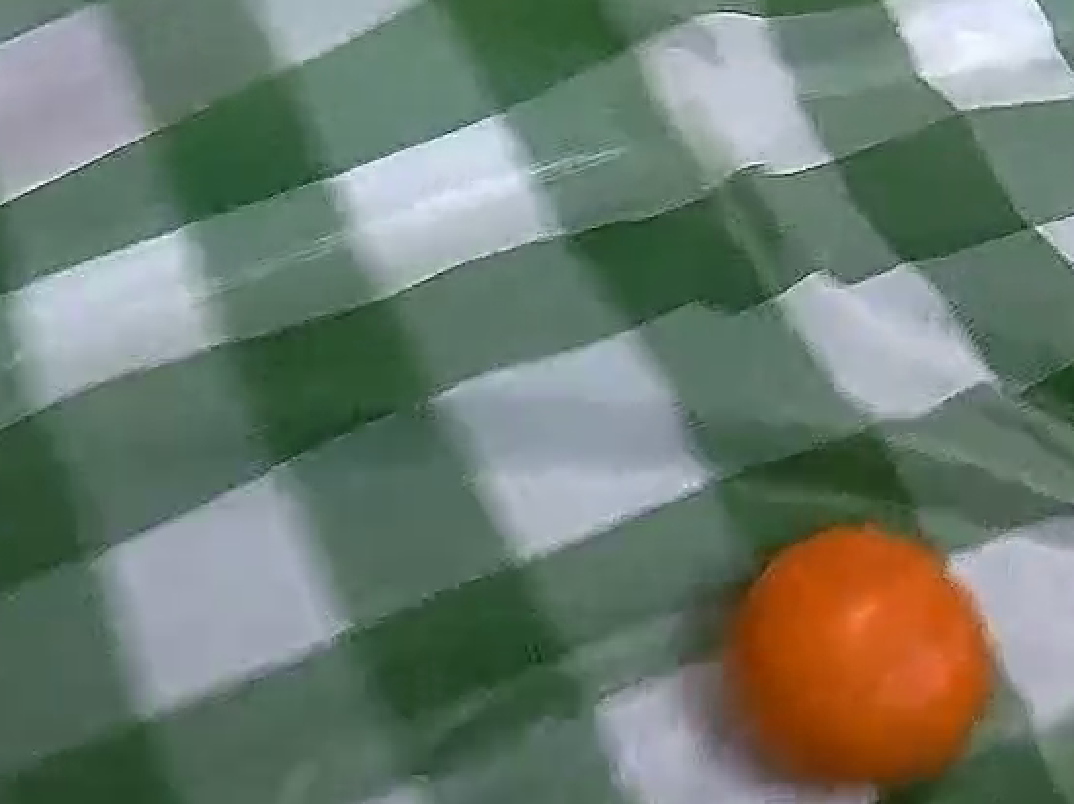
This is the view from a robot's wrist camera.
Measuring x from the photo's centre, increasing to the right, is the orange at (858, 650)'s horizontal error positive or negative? positive
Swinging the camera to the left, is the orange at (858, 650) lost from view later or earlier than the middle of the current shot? earlier
